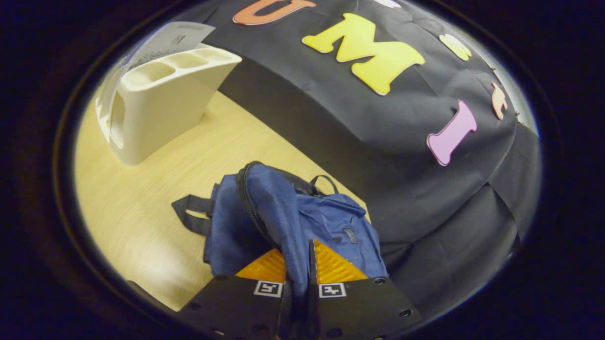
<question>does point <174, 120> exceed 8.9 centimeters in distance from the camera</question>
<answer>Yes.</answer>
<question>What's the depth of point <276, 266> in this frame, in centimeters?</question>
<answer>8.8 centimeters.</answer>
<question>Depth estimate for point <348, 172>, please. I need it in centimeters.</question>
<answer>59.9 centimeters.</answer>
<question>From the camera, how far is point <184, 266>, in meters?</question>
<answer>0.118 meters.</answer>
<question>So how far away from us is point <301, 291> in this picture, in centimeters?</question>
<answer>6.9 centimeters.</answer>
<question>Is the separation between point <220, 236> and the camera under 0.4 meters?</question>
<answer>Yes.</answer>
